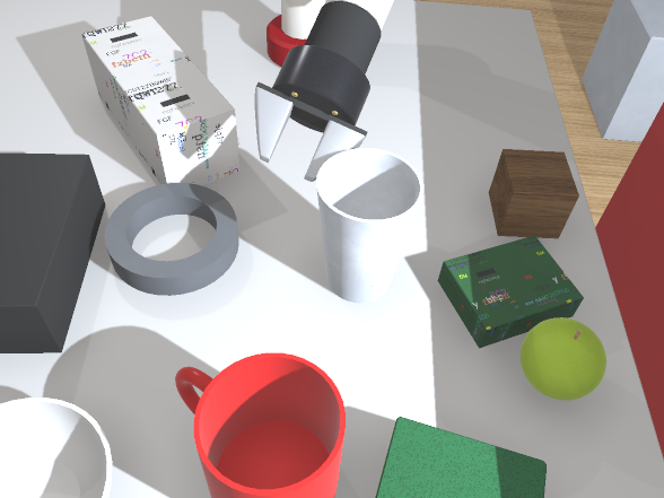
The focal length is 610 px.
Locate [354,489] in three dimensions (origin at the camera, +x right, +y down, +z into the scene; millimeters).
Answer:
(15, 163, 419)

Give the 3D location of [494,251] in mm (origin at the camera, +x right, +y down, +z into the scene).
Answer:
(140, 2, 526)

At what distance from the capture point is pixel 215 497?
36.9 centimetres

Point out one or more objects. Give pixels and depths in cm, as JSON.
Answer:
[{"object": "cube", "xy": [532, 193], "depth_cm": 53.3}, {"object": "box", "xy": [507, 289], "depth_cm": 49.9}]

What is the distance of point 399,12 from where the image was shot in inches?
33.05

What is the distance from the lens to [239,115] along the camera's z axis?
0.676 metres

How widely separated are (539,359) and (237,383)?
0.707 ft

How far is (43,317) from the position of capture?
1.450 feet

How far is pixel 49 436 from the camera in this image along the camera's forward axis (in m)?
0.421

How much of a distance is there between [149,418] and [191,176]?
23.6 cm

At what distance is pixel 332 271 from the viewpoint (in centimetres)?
50.0

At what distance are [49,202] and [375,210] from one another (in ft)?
0.857

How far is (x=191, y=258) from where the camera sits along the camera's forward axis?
512mm

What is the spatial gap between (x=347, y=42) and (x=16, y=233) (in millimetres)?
291

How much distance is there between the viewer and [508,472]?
397 millimetres
